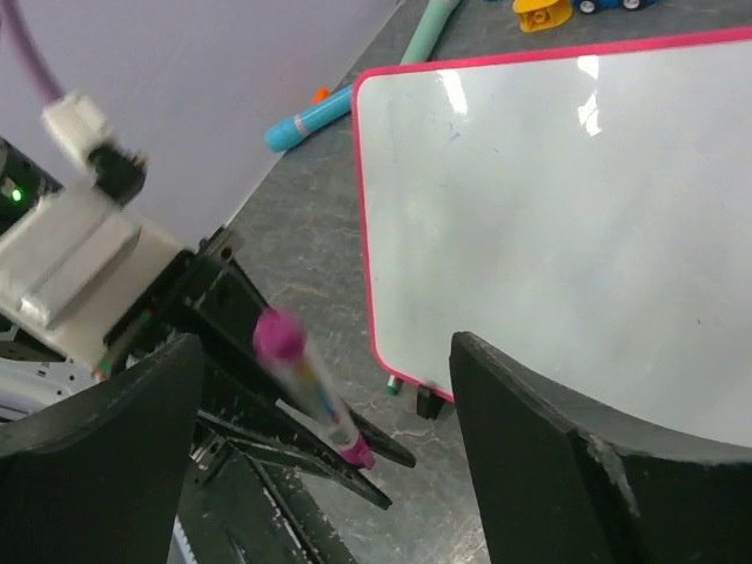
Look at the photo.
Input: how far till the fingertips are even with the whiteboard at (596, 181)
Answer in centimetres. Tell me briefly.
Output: Close to 15.5 cm.
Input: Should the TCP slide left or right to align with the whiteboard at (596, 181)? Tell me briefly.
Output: Confirmed: right.
